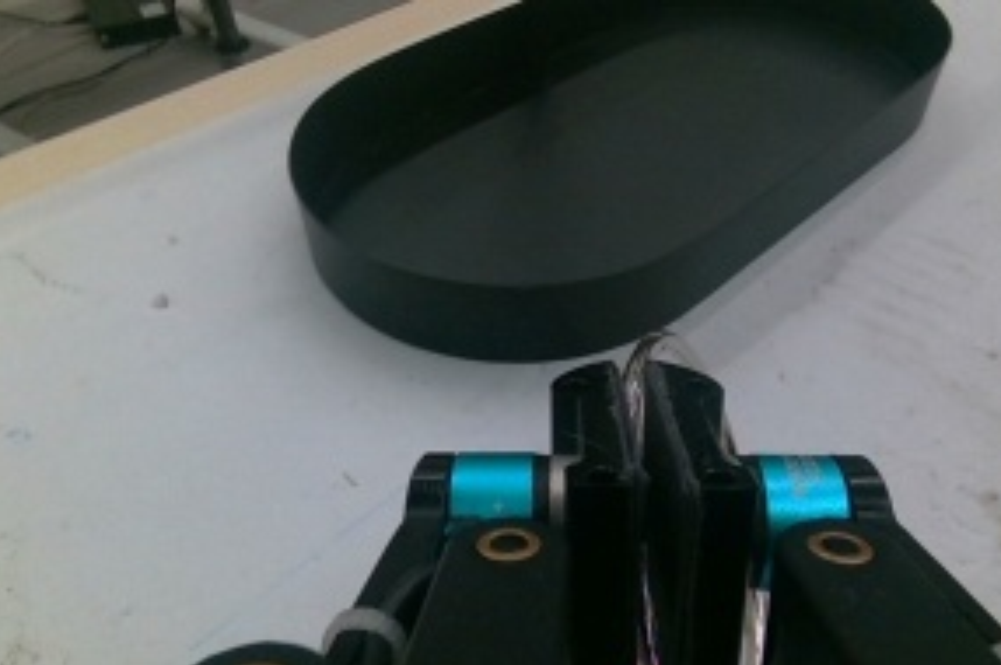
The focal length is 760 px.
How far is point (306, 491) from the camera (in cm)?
19.9
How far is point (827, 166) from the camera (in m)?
0.263
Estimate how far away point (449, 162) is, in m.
0.296
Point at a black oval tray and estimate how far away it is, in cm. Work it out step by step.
Pixel: (554, 166)
Edges: (295, 180), (852, 180)
Apparent size = 852 − 295 = 557 px
Real size ≈ 19.9 cm
Distance from the camera = focal length × real size ÷ apparent size = 760 × 19.9 ÷ 557 = 27.2 cm
